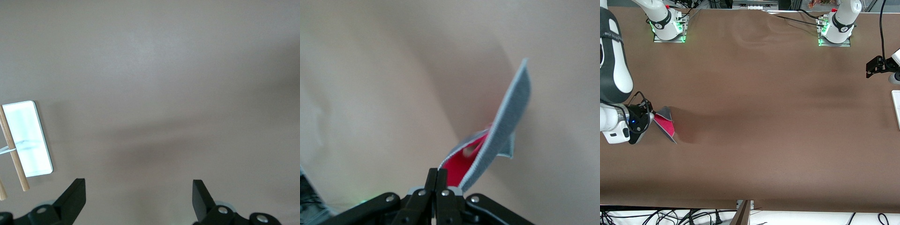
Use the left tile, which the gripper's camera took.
The estimated depth of the surface at 247,57 from the camera is 0.524 metres.
Seen from the camera, the rack at 33,140 lies at a depth of 0.570 metres.
Measured from the camera, the surface at 279,11 is 0.503 metres away.
